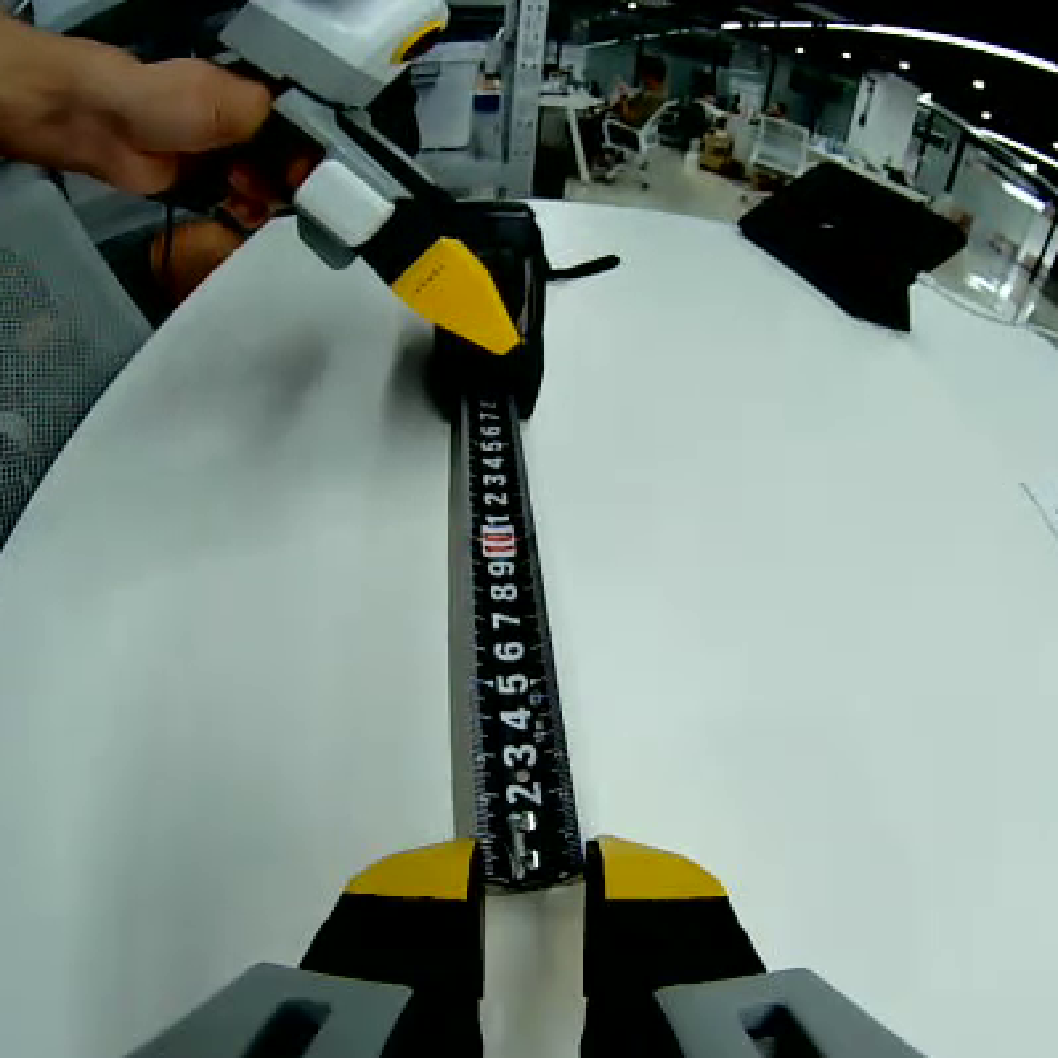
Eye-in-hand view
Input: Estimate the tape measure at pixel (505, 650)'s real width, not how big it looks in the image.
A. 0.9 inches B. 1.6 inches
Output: A
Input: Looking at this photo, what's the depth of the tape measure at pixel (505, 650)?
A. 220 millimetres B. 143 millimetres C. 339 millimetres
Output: B
